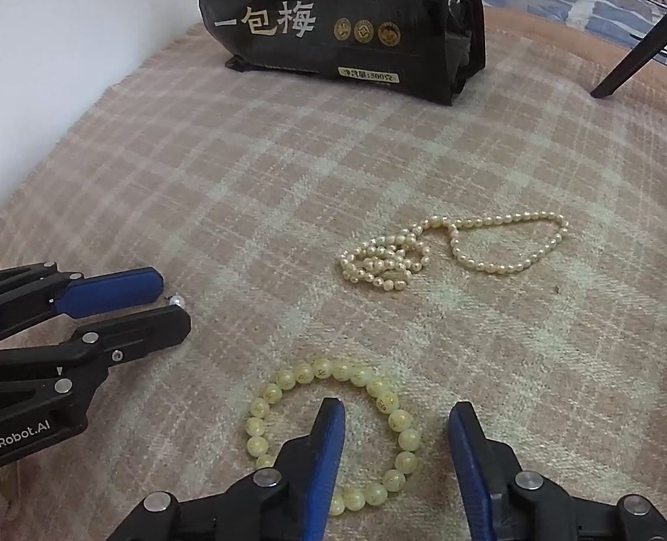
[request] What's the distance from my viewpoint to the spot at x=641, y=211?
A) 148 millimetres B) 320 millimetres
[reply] A)
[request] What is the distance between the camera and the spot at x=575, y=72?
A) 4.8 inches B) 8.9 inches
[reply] B)
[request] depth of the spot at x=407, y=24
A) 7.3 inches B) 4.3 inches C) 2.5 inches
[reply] A)
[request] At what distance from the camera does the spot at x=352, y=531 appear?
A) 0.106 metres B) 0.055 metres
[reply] A)
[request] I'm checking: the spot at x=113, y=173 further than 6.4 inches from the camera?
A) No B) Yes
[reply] B)
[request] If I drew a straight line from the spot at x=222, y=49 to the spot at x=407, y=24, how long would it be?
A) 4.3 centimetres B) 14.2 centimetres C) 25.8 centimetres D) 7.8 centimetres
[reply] C)
